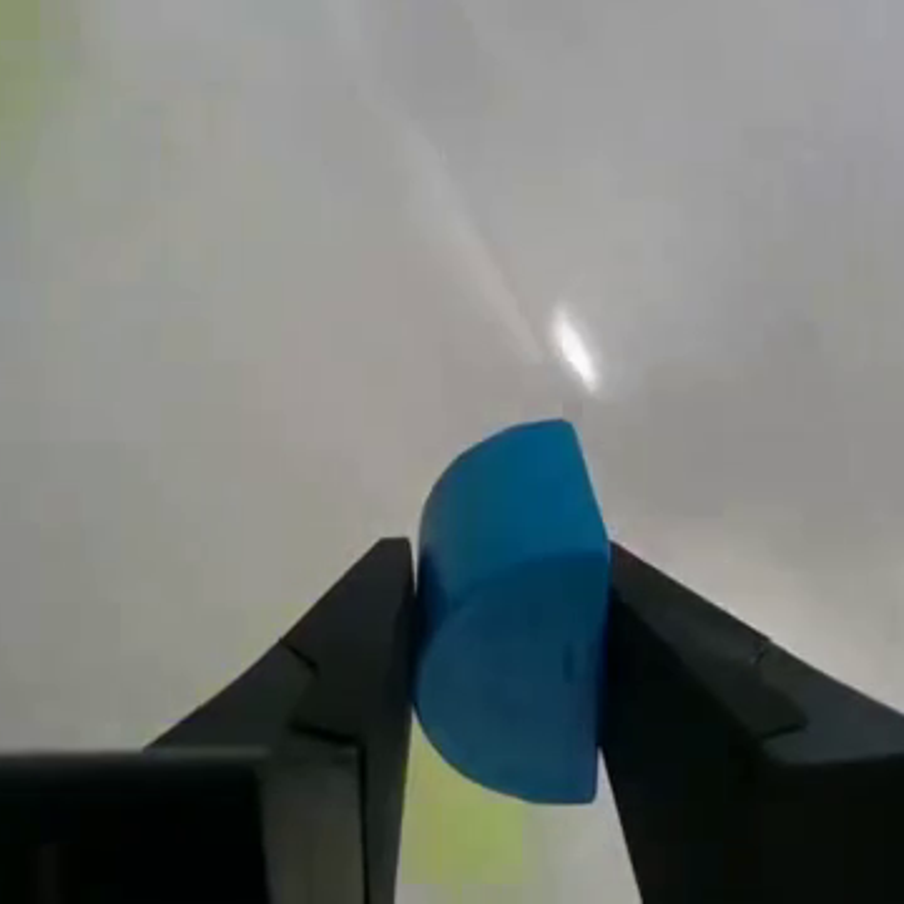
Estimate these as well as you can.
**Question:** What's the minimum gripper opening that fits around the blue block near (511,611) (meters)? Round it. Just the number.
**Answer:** 0.02

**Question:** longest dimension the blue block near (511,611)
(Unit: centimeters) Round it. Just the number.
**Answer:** 5

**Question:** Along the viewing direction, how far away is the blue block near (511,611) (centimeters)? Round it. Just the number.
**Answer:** 9

